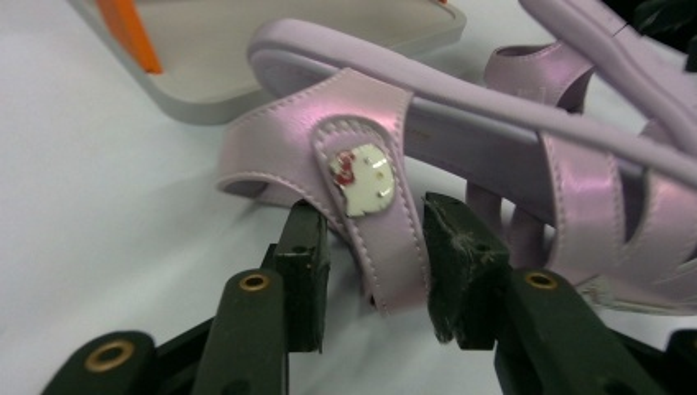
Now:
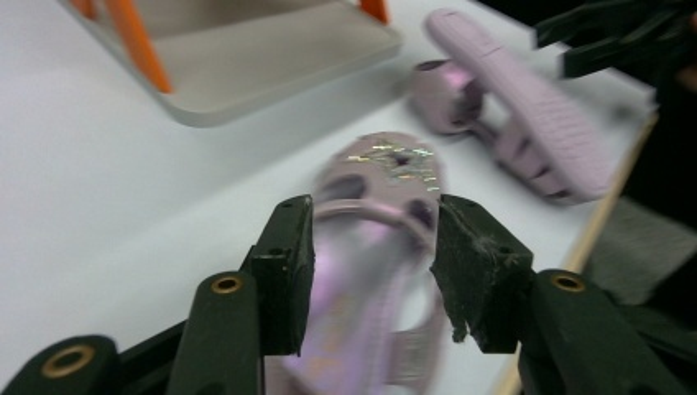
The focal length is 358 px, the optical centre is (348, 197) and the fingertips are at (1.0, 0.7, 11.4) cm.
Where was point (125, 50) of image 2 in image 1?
[99, 13]
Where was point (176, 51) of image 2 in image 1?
[168, 21]
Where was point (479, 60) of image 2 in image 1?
[602, 42]
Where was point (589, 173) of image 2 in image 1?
out of view
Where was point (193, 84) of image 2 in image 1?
[190, 63]
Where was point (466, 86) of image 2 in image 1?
[573, 81]
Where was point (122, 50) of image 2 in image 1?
[95, 13]
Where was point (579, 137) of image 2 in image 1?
out of view
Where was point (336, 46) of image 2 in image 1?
[385, 24]
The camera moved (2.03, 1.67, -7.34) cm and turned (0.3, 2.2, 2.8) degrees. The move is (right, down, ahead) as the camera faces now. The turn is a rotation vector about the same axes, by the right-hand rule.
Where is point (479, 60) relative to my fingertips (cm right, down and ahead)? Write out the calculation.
Same point in image 1: (602, 42)
Lens distortion: small
Corrected for the turn = (602, 42) rotated by (-0.3, -2.2, -2.8) degrees = (574, 37)
Parallax in x = 574 - 479 = 95 px
Pixels from centre = 574 - 348 = 226 px
Depth = (focal length * move right - pixels from centre * move ahead) / parallax = (358 * 2.03 - 226 * (-7.34)) / 95 = (726.74 - (-1658.84)) / 95 = 2385.58 / 95 = 25.1 cm
Right of the camera ~ 9.3 cm
Down from the camera ~ -9.8 cm
From the fingertips = (right, down, depth) - fingertips = (9.3, -9.8, 25.1) - (1.0, 0.7, 11.4) = (8.3, -10.5, 13.7) cm
If I closed now, would that point be between the fingertips? no
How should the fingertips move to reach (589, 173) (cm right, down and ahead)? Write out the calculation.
Same point in image 1: out of view, so can't triangulate
Estimated depth ~ 22.9 cm
Right of the camera ~ 15.6 cm
Down from the camera ~ -1.6 cm
From the fingertips = (right, down, depth) - fingertips = (15.6, -1.6, 22.9) - (1.0, 0.7, 11.4) = (14.6, -2.3, 11.5) cm
If I closed now, would that point be between the fingertips? no
